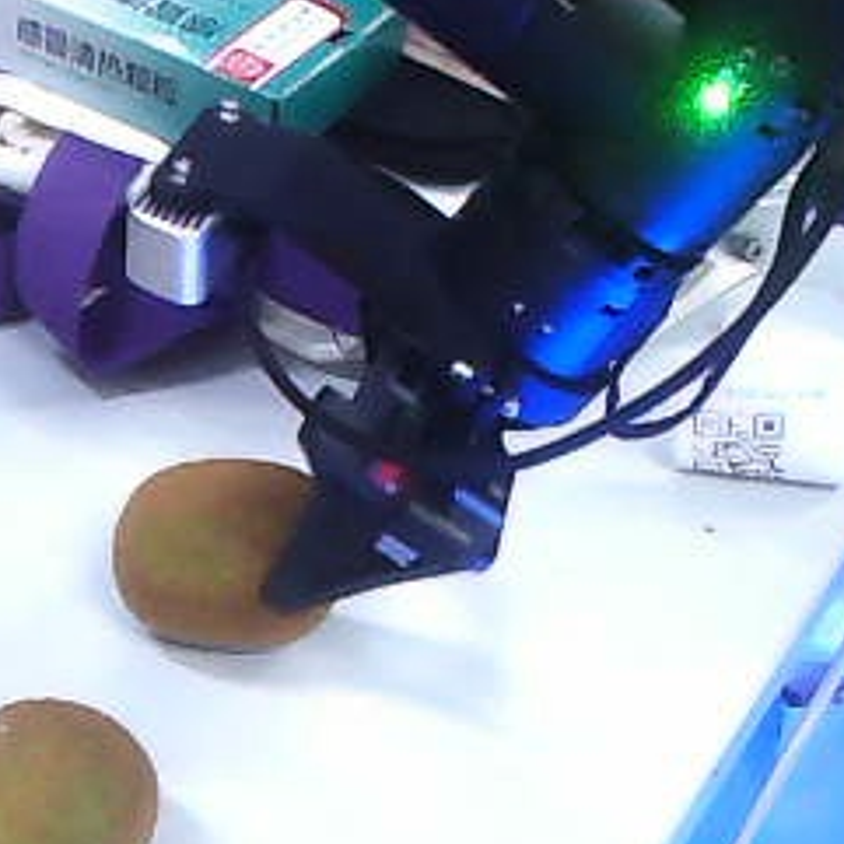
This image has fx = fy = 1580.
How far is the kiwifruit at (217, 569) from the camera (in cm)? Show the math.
Actual size ~ 5.7 cm
Edge pixels: (203, 464), (228, 648)
Size in the image = sqrt((228 - 203)**2 + (648 - 464)**2) = 186 px
Depth = focal length * actual size / size in the image = 1580 * 5.7 / 186 = 48.4 cm
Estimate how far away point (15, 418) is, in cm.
58.0
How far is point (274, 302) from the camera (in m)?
0.593
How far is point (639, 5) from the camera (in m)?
0.349
